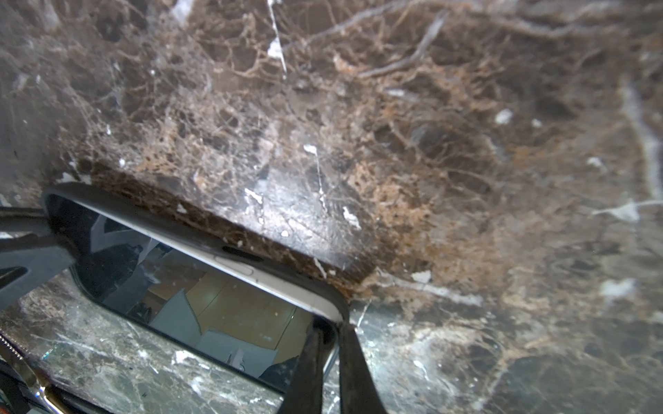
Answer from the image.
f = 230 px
Tell me: the point at (210,390) or the point at (200,284), which is nearer the camera?
a. the point at (200,284)
b. the point at (210,390)
a. the point at (200,284)
what depth is the point at (463,377) at
a. 4.1 inches
b. 2.4 inches
c. 7.1 inches
a. 4.1 inches
How far is the point at (359,284) from me, looking through this camera?
a. 7.3 inches
b. 3.9 inches
c. 13.4 inches
b. 3.9 inches
the depth at the point at (145,195)?
a. 8.1 inches
b. 1.2 inches
c. 2.3 inches
d. 4.3 inches
d. 4.3 inches
Tell me the distance from the viewpoint to the point at (314,315).
a. 6.8 inches
b. 3.7 inches
b. 3.7 inches
Tell me how far into the scene the point at (556,351) sits, measured from the camera.
a. 3.5 inches
b. 6.4 inches
a. 3.5 inches
If you measured straight from the point at (556,351) to the point at (145,195) with a ruler, what would you get?
a. 5.0 inches
b. 7.3 inches
b. 7.3 inches
